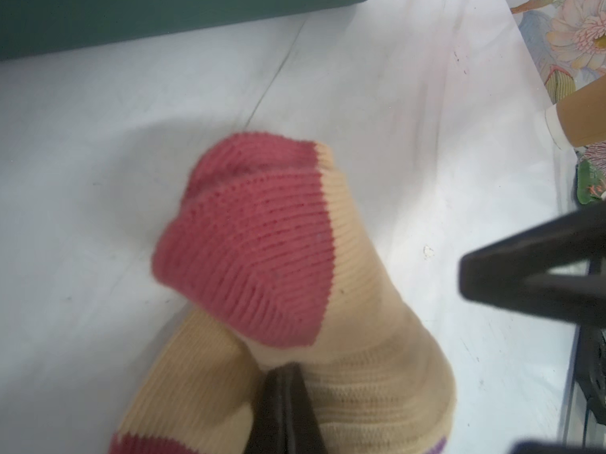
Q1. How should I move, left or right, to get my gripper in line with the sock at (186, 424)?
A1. Left, I think.

